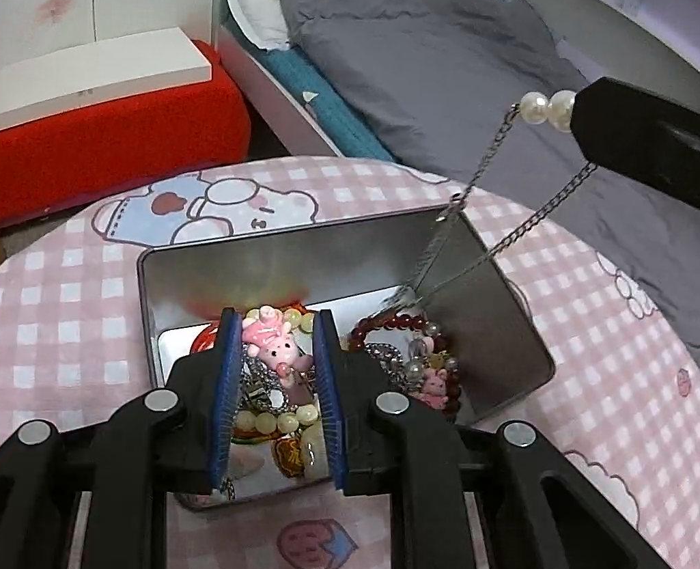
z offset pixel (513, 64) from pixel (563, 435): 31.8 inches
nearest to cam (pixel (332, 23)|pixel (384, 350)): pixel (384, 350)
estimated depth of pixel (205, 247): 5.8 inches
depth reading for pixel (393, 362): 8.2 inches
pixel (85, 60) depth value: 32.5 inches
